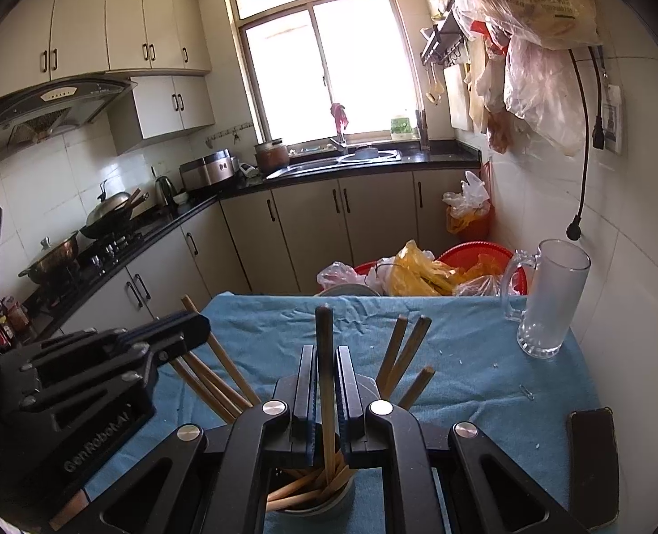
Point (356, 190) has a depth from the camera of 1.31 meters.
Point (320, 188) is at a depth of 1.35 meters.
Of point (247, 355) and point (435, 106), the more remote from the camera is point (435, 106).
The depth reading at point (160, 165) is 1.62 meters.
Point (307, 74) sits 1.59 meters from the camera.
